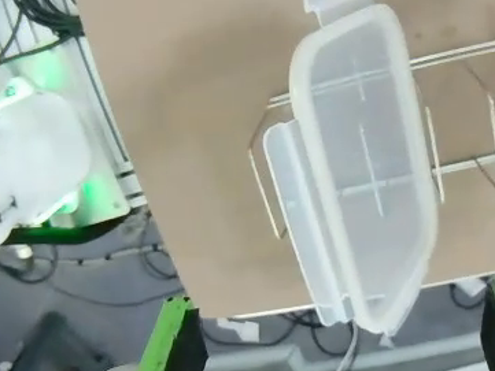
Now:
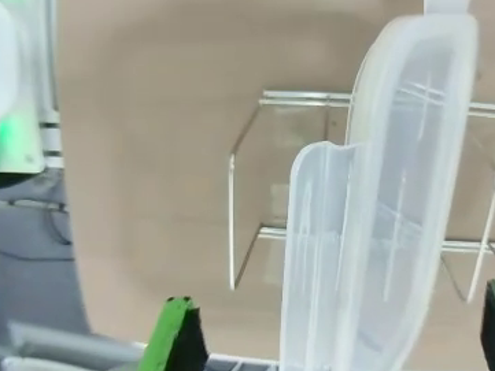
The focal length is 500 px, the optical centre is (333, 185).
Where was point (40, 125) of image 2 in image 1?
[117, 176]
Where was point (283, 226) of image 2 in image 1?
hidden
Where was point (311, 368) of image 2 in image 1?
[323, 263]
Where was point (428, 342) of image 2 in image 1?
[459, 252]
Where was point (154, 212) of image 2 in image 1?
[221, 210]
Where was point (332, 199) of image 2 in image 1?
[295, 154]
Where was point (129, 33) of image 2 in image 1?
[162, 88]
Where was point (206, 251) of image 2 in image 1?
[267, 227]
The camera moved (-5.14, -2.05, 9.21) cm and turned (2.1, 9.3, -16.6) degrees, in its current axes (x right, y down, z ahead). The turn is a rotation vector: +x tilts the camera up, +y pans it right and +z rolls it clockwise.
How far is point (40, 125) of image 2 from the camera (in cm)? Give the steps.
Match in image 1: (117, 176)
Lens distortion: too large to triangulate
Depth ~ 44.3 cm
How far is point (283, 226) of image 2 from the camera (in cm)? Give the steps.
Match in image 1: hidden, so can't triangulate
Depth ~ 31.9 cm
